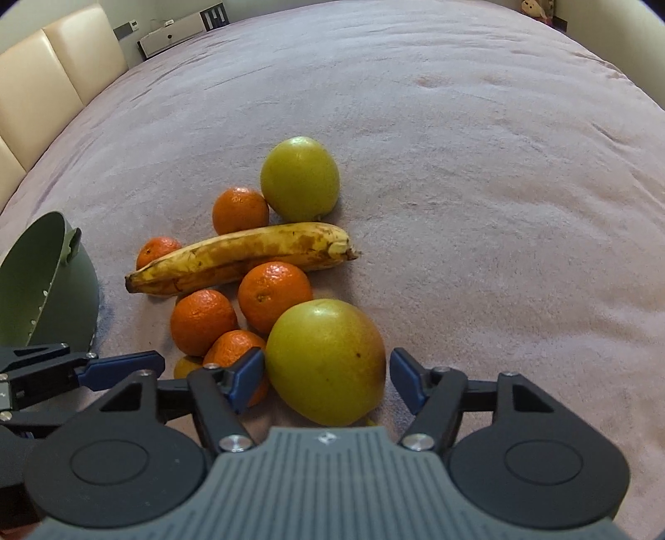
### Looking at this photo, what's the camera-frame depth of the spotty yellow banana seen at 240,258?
Roughly 20.7 centimeters.

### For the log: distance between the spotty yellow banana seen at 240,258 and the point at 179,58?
I get 113.2 centimeters.

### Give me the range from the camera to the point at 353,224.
Looks like 23.5 centimeters.

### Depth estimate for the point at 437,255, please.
Roughly 20.5 centimeters from the viewpoint.

